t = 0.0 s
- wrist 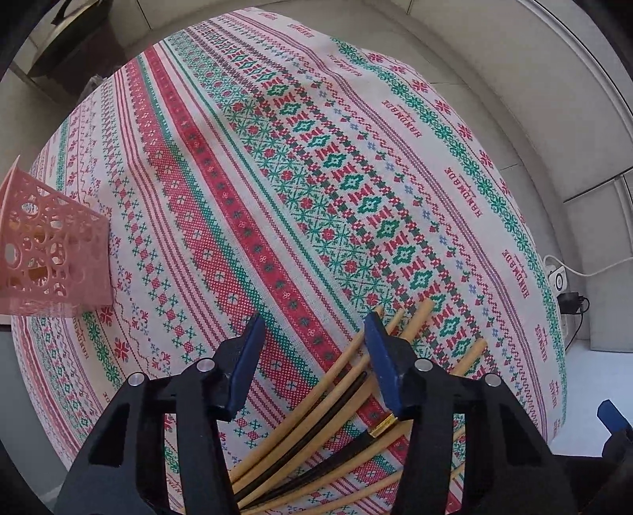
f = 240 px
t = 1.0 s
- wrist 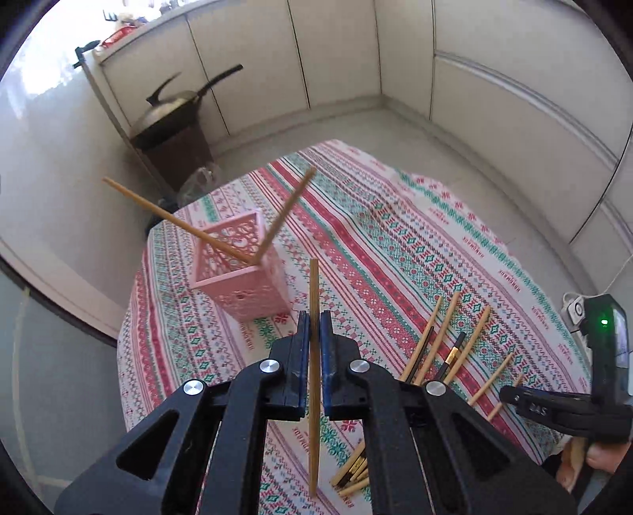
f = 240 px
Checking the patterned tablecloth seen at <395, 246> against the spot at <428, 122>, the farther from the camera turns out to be the spot at <428, 122>.
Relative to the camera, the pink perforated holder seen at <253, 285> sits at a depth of 22.1 cm.
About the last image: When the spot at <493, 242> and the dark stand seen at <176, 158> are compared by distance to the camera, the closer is the spot at <493, 242>.
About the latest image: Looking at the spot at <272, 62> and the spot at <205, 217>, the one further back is the spot at <272, 62>.
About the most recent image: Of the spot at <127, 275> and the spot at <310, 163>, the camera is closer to the spot at <310, 163>.
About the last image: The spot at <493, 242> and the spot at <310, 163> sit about 34.5 cm from each other.
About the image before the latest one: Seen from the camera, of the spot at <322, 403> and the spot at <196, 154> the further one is the spot at <196, 154>.
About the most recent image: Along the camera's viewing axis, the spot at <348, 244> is 32.6 cm out.
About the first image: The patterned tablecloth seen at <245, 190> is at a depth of 14.1 cm.
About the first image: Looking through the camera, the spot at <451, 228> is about 14.0 cm away.
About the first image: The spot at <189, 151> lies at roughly 14.2 cm from the camera.
